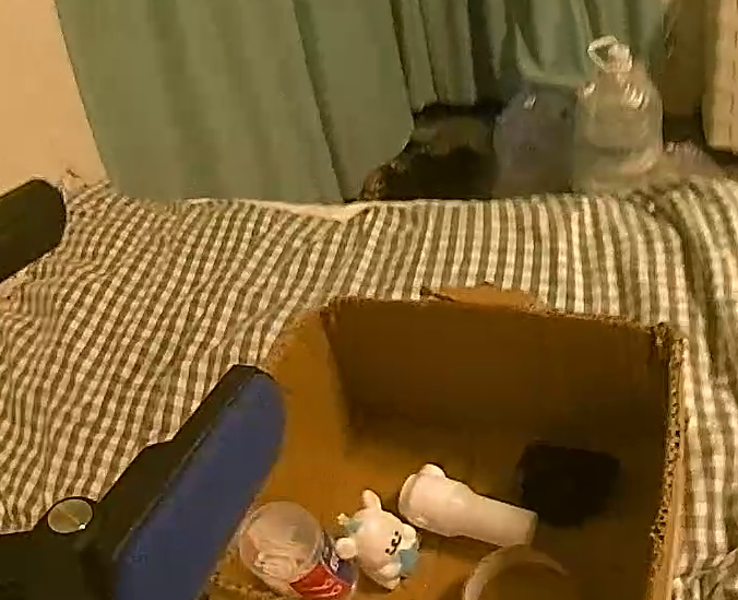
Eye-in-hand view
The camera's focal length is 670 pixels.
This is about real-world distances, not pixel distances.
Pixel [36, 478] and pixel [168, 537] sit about 64.5 centimeters from each other.
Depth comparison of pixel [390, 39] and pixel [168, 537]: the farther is pixel [390, 39].
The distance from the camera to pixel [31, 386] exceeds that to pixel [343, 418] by 12.3 centimeters.
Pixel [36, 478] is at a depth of 61.9 centimeters.
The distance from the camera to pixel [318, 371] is 51.5 centimeters.
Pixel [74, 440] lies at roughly 63.7 centimeters from the camera.
